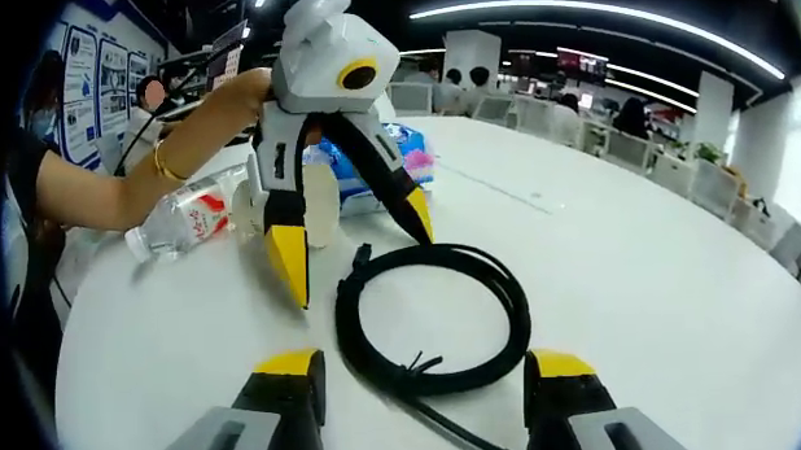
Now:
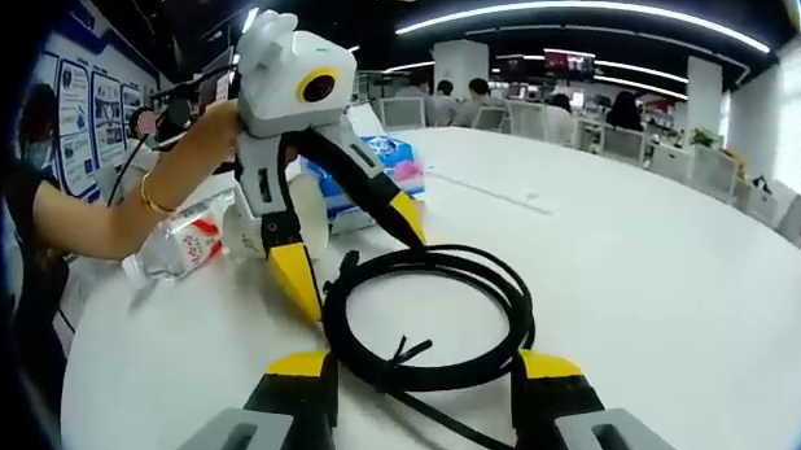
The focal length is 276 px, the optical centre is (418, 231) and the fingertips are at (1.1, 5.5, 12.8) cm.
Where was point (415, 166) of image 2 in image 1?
[425, 155]
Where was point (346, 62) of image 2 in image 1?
[390, 56]
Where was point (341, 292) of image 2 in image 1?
[354, 289]
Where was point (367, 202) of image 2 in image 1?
[384, 194]
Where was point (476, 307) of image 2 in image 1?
[479, 305]
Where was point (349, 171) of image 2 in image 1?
[371, 161]
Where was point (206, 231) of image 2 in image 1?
[213, 207]
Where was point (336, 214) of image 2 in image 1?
[347, 197]
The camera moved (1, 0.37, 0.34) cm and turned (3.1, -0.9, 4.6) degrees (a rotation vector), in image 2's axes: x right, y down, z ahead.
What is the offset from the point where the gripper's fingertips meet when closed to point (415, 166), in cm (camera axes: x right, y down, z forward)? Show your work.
Match in image 1: (425, 155)
Lens distortion: small
With the camera's turn undone = (425, 155) rotated by (-3.1, 0.9, -4.6) degrees = (424, 170)
Disparity in x = 424 − 415 = 9 px, too small to triangulate
Depth ≈ 29.6 cm
Right of the camera ≈ -0.4 cm
Down from the camera ≈ -7.1 cm
From the fingertips = (right, down, depth) − fingertips = (-0.4, -7.1, 29.6) − (1.1, 5.5, 12.8) = (-1.5, -12.6, 16.8) cm
Between the fingers? no
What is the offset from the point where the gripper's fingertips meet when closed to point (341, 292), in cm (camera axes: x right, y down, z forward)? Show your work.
Match in image 1: (354, 289)
Lens distortion: too large to triangulate
Depth ≈ 17.0 cm
Right of the camera ≈ -5.0 cm
Down from the camera ≈ 4.0 cm
From the fingertips = (right, down, depth) − fingertips = (-5.0, 4.0, 17.0) − (1.1, 5.5, 12.8) = (-6.1, -1.5, 4.2) cm
Between the fingers? no
